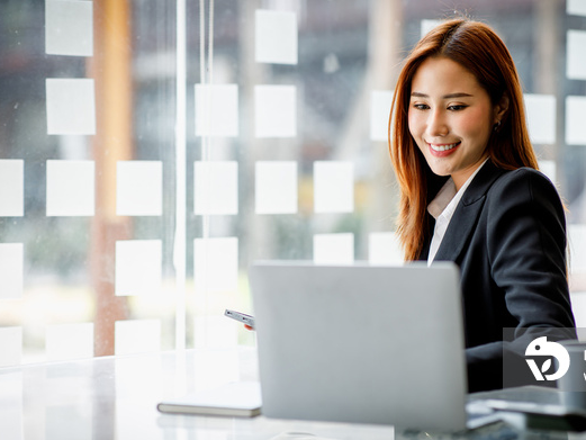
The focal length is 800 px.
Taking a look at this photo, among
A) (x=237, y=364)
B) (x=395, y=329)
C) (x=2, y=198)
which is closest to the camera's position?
(x=395, y=329)

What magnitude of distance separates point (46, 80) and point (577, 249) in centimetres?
274

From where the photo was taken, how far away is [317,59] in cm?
364

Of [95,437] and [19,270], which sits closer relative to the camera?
[95,437]

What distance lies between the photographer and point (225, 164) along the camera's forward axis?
346 centimetres

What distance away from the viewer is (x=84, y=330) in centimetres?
327

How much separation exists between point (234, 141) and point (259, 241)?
1.51ft

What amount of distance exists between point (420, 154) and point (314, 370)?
1027 millimetres

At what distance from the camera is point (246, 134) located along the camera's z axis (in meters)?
3.50

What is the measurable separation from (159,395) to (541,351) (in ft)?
2.27

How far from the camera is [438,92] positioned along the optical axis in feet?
5.86

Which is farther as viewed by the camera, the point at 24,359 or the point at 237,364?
the point at 24,359

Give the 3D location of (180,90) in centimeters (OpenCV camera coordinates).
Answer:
(-47, -55, 338)

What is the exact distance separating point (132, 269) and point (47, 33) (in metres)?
0.99

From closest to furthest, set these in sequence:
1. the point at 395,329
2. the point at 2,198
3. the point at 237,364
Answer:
the point at 395,329
the point at 237,364
the point at 2,198

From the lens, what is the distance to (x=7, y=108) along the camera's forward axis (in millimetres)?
3083

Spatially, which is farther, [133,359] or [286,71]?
[286,71]

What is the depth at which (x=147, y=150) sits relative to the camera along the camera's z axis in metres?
3.34

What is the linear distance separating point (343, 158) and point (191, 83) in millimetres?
793

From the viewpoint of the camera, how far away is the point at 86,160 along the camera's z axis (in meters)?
3.21

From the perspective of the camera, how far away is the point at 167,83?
337cm

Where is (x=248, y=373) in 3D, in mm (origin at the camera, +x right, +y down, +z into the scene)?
(-94, 320, 1669)

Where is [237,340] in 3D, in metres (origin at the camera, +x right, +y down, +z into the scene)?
(-0.25, 0.55, 3.63)
